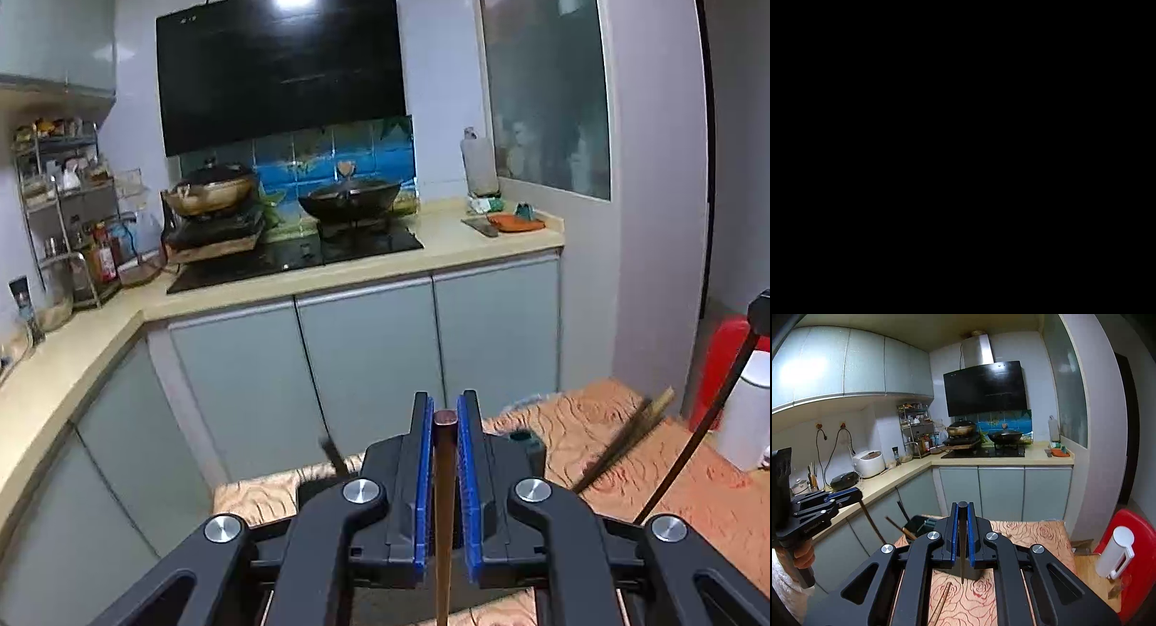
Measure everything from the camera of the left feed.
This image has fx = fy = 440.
The segment joining the rose-patterned table located at 759,546 and the white kettle located at 759,411 has a length of 42.2 cm.
Given the rose-patterned table located at 759,546 and the white kettle located at 759,411, the farther one from the lens is the white kettle.
Depth comparison of point 663,224 and point 263,156: the farther is point 263,156.
The distance between the lens and point 75,365 is 77.0 cm.
Point 623,235 has a depth from the camera of 88.8 cm.
Measured point to point, point 623,235 and point 75,365 are 125.5 cm apart.
Of point 387,243 and point 408,220, the lower depth value goes to point 387,243.
The distance of point 408,220 from point 263,156 is about 58.5 cm.
